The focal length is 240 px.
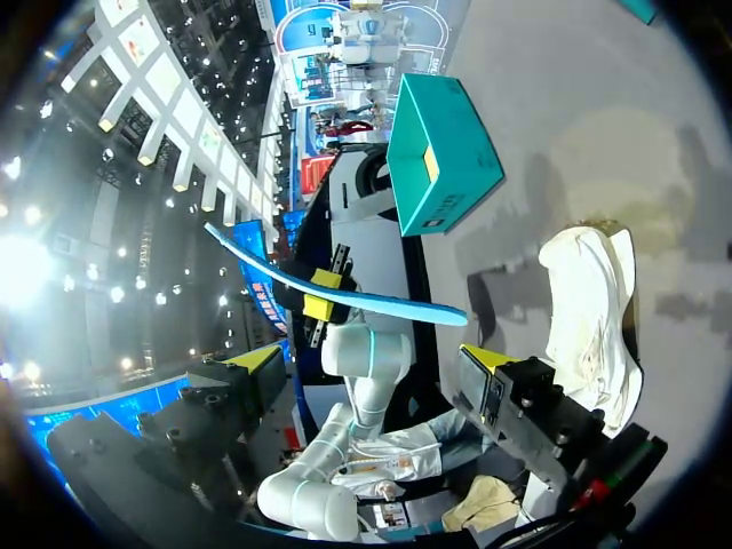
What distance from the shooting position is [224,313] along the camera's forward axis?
5840 mm

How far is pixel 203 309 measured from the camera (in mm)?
5097

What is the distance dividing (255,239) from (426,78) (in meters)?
6.72

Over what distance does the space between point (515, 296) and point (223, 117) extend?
8409mm

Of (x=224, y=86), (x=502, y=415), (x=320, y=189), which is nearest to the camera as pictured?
(x=502, y=415)

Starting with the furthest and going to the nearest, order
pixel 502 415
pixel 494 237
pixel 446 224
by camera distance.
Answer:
pixel 446 224, pixel 494 237, pixel 502 415

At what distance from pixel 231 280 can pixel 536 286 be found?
23.973 feet

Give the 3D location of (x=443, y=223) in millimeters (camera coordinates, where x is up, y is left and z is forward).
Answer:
(111, -201, 653)

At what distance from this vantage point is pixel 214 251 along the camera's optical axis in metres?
5.68

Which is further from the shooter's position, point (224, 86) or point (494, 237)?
point (224, 86)

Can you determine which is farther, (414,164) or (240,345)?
(240,345)

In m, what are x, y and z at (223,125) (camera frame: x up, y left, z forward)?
(4.276, 4.569, 5.601)

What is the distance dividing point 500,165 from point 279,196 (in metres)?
7.63

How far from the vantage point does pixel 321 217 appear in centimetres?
278.3

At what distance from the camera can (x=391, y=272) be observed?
272.1cm

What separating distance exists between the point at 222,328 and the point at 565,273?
7.23 meters

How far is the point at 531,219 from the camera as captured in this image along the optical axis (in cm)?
34.0

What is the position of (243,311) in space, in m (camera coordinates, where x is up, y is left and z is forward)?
(-1.446, 3.838, 6.467)

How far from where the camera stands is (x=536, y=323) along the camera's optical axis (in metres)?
0.34

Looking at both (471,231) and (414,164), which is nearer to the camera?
(471,231)

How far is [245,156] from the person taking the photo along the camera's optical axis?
21.455 ft

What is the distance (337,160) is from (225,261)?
5024 mm

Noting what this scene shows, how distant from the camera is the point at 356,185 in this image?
285.4 centimetres
